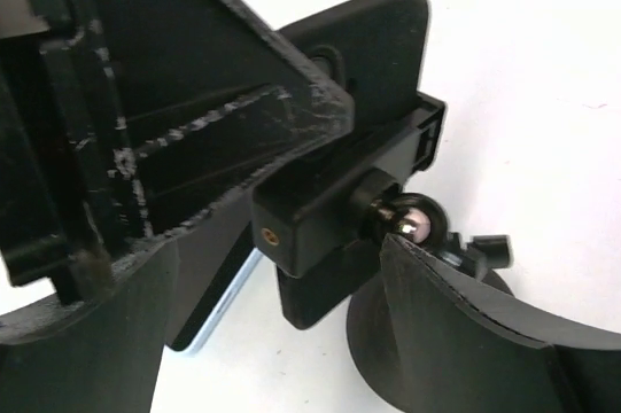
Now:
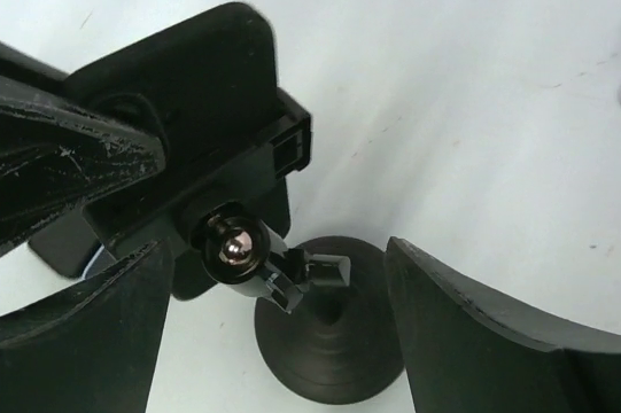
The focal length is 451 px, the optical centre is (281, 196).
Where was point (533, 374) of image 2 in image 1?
on the gripper
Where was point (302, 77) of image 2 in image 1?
hidden
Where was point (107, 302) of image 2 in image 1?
on the gripper
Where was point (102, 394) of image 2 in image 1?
on the gripper
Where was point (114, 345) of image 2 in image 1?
on the gripper
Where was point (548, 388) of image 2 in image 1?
on the gripper
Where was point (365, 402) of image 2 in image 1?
out of view
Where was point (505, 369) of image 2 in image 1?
on the gripper
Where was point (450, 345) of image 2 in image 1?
on the gripper
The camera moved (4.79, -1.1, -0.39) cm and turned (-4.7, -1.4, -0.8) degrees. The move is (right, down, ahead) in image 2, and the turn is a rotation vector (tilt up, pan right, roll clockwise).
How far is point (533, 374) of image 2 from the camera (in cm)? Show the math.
In image 1: it moves with the camera, so can't triangulate
Depth by eye ≈ 6.1 cm
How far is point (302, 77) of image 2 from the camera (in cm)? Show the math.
In image 1: hidden, so can't triangulate
Depth by eye ≈ 40.3 cm
